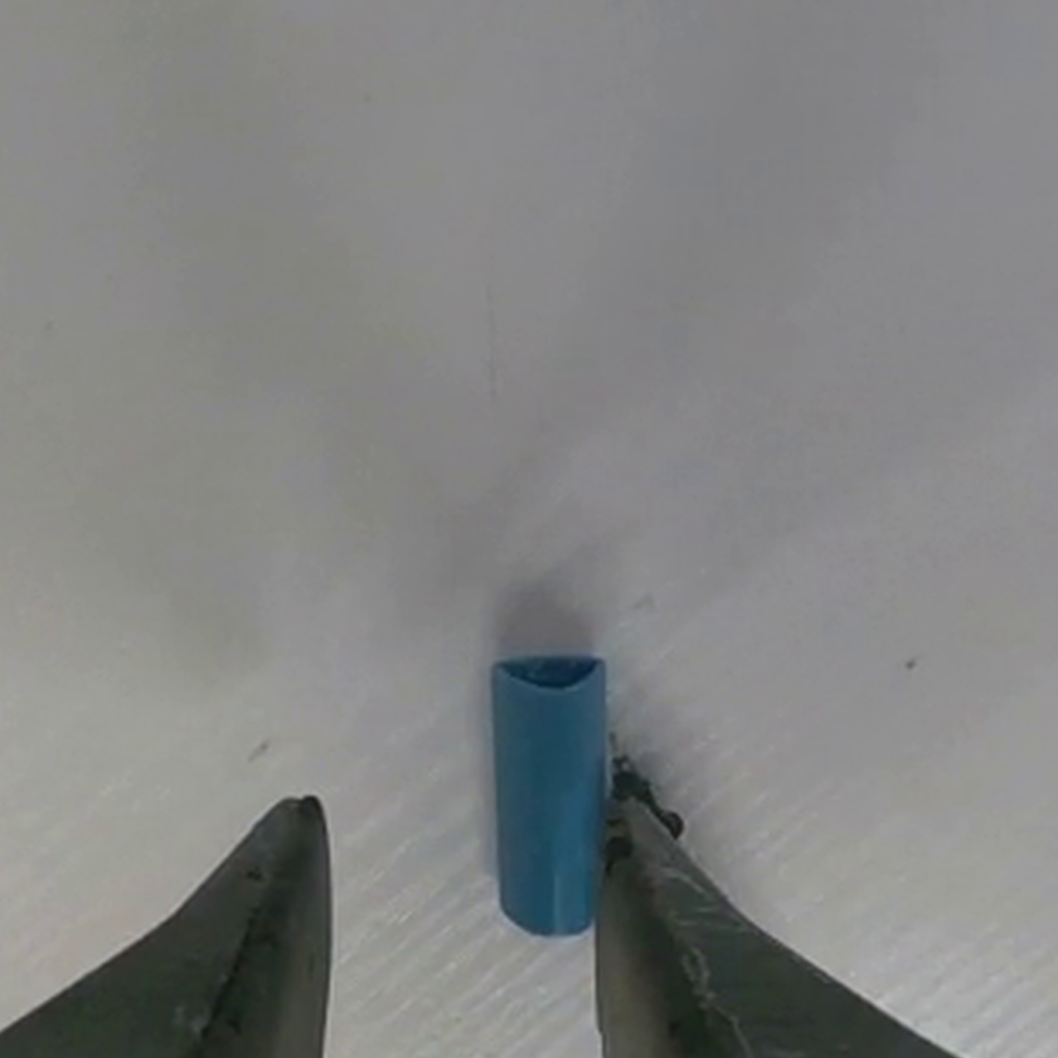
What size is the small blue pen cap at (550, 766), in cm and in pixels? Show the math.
Real size ≈ 3.2 cm
Edge pixels: (547, 657), (557, 932)
Apparent size = √((557 − 547)² + (932 − 657)²) = 275 px
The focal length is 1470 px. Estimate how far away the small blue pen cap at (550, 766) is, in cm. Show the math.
Distance from the camera = focal length × real size ÷ apparent size = 1470 × 3.2 ÷ 275 = 17.1 cm
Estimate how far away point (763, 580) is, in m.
0.166
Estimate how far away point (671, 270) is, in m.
0.155
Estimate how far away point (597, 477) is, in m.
0.161
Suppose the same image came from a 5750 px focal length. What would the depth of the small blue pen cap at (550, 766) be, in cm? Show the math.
Distance from the camera = focal length × real size ÷ apparent size = 5750 × 3.2 ÷ 275 = 66.9 cm
